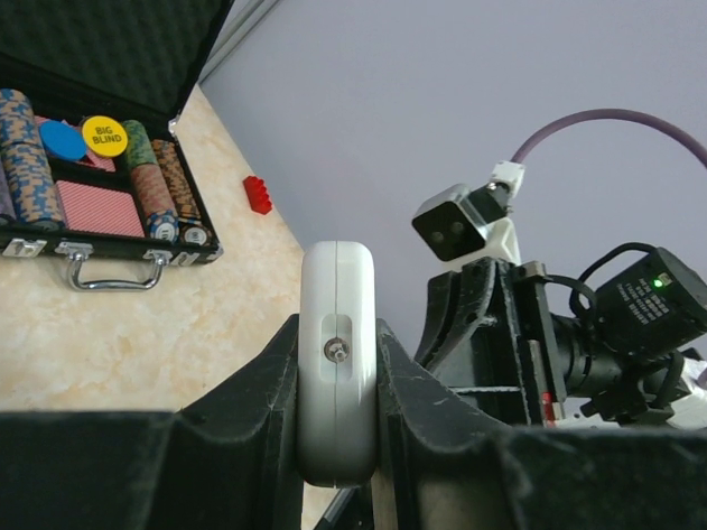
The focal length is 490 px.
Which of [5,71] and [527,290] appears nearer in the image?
[527,290]

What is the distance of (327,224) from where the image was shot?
0.90 meters

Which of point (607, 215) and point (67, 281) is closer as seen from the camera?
point (67, 281)

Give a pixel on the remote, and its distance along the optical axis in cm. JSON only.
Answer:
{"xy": [338, 323], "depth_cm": 10.6}

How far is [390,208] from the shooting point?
0.85 metres

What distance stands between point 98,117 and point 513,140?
587mm

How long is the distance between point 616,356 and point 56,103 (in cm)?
60.2

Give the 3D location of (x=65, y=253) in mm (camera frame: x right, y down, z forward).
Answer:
(-272, -11, 444)

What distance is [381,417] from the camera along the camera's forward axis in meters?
0.10

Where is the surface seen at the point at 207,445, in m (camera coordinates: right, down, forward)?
(-0.013, 0.016, 0.043)

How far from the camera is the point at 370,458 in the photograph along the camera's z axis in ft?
0.33

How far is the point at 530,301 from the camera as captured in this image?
0.937 feet

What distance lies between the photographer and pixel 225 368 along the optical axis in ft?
1.85

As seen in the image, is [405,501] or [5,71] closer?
[405,501]

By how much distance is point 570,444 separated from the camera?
1.36 inches

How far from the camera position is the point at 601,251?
746 mm

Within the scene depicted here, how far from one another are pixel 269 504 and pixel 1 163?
0.48m

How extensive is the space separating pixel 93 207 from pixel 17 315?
0.471 feet
